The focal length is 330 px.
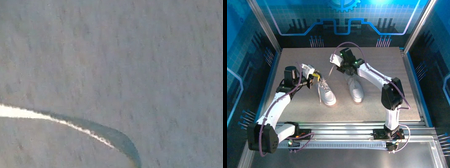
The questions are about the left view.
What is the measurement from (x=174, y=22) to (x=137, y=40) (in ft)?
0.16

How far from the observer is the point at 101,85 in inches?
11.37

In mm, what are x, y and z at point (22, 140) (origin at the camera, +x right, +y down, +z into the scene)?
(-67, 42, 258)

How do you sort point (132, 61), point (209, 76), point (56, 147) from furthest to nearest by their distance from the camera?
point (209, 76) → point (132, 61) → point (56, 147)

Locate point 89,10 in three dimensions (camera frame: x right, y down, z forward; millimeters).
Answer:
(-20, -67, 300)

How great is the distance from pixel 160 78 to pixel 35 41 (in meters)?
0.12

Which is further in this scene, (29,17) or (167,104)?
(167,104)

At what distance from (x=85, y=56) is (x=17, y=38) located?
0.06m

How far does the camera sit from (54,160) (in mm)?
263

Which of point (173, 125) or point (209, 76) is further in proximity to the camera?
point (209, 76)

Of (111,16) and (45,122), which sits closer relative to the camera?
(45,122)

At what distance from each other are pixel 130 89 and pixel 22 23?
0.356 feet

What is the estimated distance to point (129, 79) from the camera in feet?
0.98

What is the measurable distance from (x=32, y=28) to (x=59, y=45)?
0.087ft

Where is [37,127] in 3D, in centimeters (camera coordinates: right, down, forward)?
(-5.7, 3.3, 26.4)

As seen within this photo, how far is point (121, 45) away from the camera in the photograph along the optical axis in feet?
1.00

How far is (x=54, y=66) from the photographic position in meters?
0.28

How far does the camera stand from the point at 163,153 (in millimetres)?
295

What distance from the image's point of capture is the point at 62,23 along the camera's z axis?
28.9cm

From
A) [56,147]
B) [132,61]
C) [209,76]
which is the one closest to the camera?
[56,147]

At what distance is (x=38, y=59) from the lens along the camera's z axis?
0.28 meters

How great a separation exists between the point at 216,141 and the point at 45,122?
6.43 inches

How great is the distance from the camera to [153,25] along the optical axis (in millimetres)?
321
